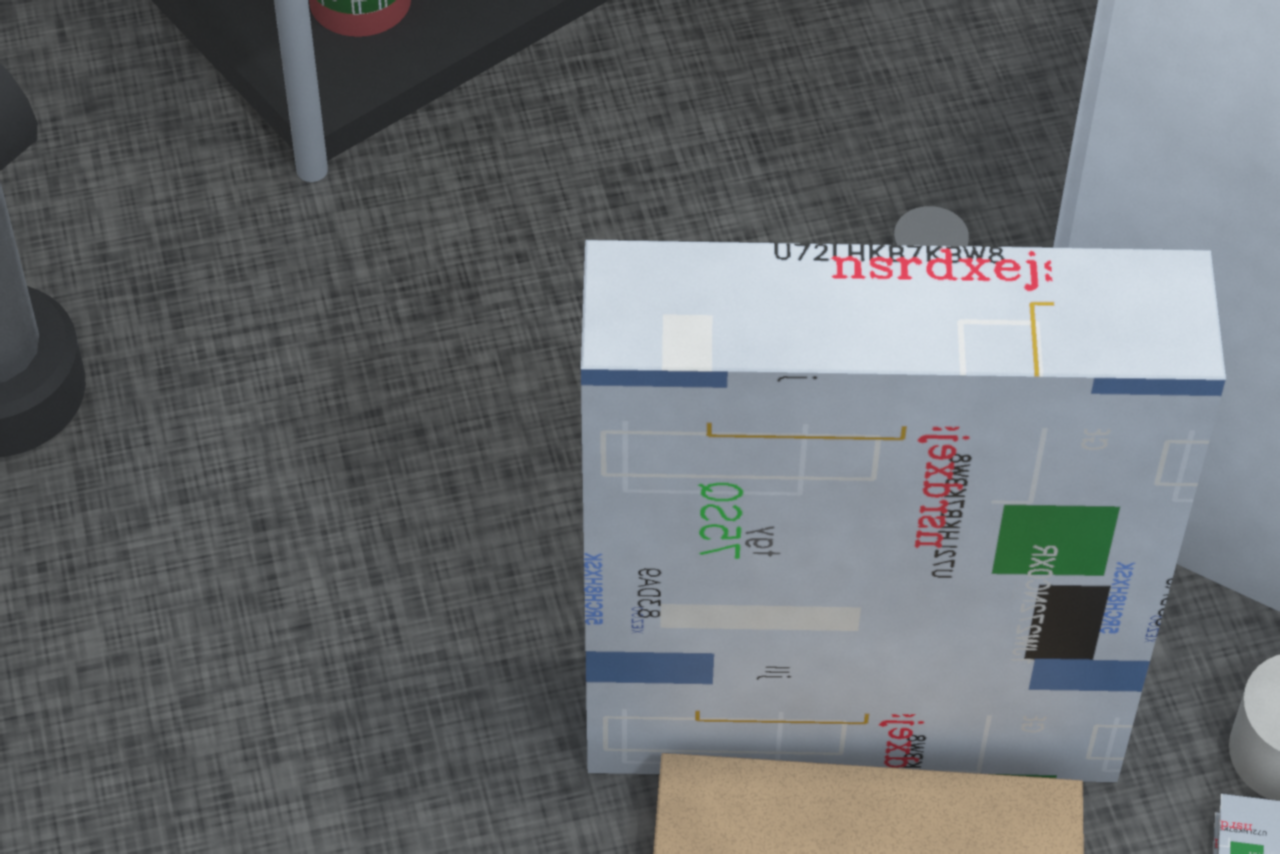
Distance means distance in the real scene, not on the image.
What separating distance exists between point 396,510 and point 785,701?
0.696ft

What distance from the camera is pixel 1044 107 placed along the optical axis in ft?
4.701

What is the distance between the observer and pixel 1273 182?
3.564ft

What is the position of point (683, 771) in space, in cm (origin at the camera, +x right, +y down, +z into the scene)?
(1.7, 13.4, 119.3)

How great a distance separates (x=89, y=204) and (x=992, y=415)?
53.3cm

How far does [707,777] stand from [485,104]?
38.7 cm

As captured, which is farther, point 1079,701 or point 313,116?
point 313,116

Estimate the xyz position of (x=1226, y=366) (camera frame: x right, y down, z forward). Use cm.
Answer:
(22.4, -2.3, 117.4)

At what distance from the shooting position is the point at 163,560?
1.283 metres

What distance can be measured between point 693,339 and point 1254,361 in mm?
263

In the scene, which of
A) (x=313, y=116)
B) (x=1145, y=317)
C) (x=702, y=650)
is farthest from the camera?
(x=313, y=116)

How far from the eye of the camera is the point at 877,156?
1.415 metres

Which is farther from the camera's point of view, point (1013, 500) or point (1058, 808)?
point (1058, 808)

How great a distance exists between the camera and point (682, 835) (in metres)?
1.177

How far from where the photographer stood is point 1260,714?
3.938ft

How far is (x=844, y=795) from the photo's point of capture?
46.75 inches

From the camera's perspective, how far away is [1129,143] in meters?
1.111

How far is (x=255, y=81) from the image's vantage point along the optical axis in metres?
1.417

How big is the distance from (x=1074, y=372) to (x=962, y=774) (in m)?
0.243

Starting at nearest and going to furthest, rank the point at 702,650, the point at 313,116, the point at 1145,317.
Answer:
the point at 1145,317
the point at 702,650
the point at 313,116

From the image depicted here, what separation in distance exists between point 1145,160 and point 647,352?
221mm

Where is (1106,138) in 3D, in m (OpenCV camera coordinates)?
(0.170, -0.105, 1.115)

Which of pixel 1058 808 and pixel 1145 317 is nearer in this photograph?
pixel 1145 317
